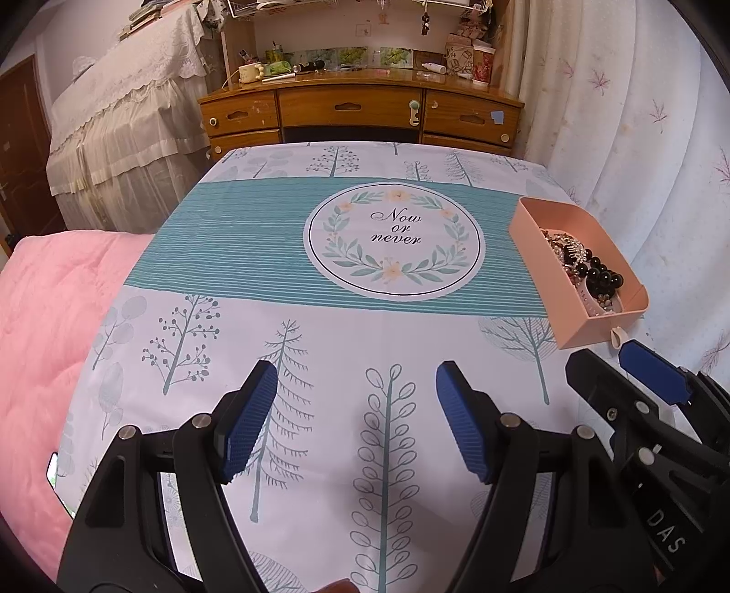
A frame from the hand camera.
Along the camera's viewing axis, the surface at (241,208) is 0.35 meters out.
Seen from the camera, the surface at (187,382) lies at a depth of 0.19 meters.
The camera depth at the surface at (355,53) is 1.03 meters.
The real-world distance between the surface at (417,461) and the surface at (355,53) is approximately 1.55 meters.
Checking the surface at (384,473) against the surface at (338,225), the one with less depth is the surface at (384,473).
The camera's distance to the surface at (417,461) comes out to 0.16 meters.
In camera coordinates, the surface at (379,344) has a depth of 0.22 meters.
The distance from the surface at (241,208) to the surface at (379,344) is 0.27 meters.
